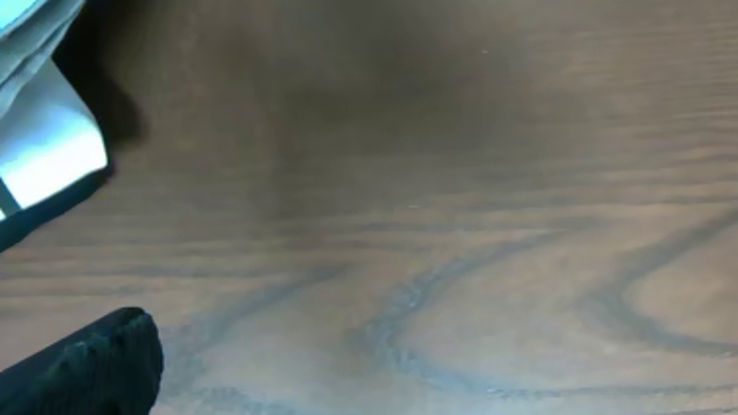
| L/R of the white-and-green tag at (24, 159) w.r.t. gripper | left |
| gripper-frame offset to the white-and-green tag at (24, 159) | left: 16.3 cm, down: 4.6 cm, forward: 13.3 cm |
